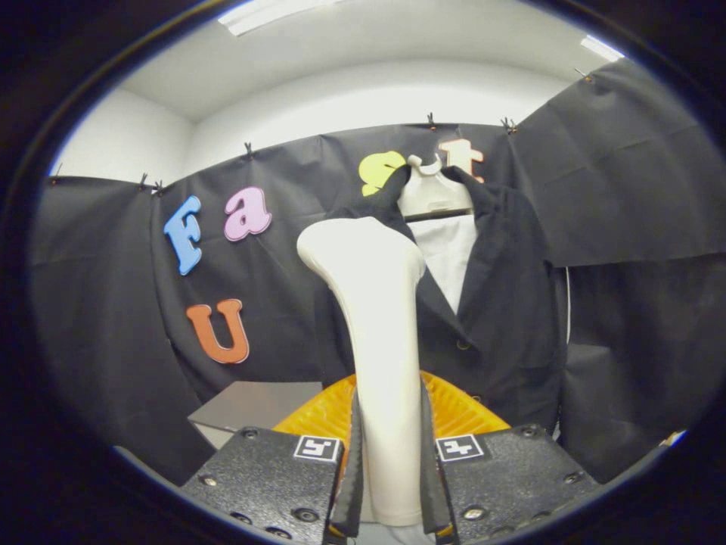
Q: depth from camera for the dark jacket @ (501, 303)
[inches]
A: 14.1 in
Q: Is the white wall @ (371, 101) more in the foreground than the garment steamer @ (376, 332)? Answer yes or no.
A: no
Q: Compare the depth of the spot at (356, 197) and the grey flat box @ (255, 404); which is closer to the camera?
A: the grey flat box @ (255, 404)
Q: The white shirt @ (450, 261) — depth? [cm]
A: 38.2 cm
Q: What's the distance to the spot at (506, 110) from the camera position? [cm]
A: 85.8 cm
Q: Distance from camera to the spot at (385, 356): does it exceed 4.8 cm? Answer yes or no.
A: yes
